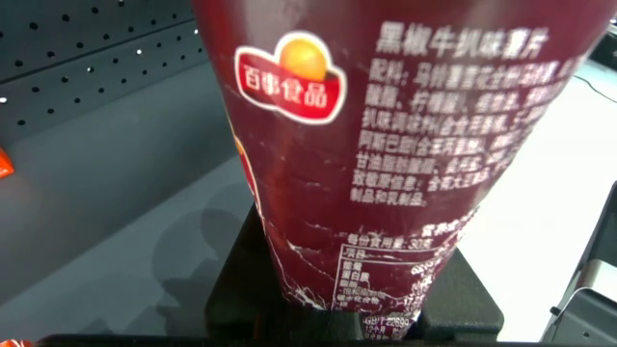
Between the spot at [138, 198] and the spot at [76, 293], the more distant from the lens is the spot at [138, 198].
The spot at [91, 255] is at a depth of 0.222 metres.
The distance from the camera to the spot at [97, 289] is 0.209 metres.
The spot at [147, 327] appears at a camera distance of 0.200 metres.
